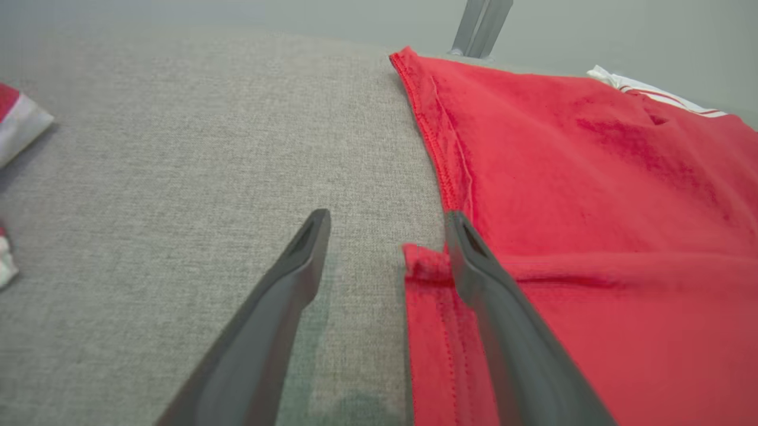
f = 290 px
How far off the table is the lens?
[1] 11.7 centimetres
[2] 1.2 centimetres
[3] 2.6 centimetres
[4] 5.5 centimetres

[1]

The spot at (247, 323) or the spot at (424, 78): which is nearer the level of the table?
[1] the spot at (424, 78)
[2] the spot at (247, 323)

[1]

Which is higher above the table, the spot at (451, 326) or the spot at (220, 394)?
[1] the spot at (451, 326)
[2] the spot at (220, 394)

[2]

